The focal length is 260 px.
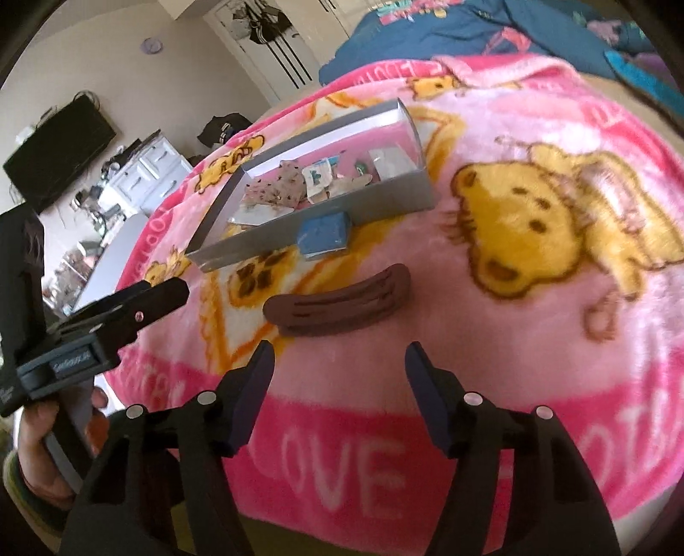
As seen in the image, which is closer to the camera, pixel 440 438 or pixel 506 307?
pixel 440 438

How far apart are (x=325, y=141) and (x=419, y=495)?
0.440 meters

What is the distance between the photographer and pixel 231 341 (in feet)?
0.698

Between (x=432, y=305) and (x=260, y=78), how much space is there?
12.053ft

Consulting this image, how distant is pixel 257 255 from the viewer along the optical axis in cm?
28.2

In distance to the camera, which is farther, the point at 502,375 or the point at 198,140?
the point at 198,140

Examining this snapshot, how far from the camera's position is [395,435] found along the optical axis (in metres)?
0.116

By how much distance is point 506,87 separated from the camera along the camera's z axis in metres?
0.268

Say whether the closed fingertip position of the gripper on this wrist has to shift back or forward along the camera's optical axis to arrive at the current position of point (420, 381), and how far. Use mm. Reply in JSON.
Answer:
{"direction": "back", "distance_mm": 37}

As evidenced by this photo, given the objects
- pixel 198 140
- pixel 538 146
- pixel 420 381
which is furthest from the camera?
pixel 198 140

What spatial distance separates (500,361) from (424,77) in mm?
526

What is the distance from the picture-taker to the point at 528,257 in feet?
0.434

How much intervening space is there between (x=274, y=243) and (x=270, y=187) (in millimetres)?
90

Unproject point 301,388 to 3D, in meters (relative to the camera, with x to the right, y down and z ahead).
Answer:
(-0.025, 0.069, 0.158)

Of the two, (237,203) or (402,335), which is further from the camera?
(237,203)

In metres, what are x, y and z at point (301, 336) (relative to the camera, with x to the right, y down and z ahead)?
(-0.028, 0.040, 0.182)

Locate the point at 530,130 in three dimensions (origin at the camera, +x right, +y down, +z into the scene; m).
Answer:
(0.207, -0.163, 0.193)

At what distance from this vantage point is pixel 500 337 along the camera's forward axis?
0.118 metres

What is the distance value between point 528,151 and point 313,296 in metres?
0.242

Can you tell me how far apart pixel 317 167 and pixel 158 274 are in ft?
1.227

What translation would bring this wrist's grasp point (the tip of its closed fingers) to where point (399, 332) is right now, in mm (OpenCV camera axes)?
(33, -6, 20)

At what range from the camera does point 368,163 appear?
0.778 ft

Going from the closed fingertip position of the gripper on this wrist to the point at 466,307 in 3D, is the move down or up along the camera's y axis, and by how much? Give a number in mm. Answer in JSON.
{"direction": "up", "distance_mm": 21}

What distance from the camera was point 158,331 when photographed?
11.12 inches

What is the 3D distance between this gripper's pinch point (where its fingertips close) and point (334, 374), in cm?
3.2

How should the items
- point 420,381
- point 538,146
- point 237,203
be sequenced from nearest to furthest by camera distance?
1. point 420,381
2. point 538,146
3. point 237,203

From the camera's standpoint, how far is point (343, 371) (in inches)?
5.97
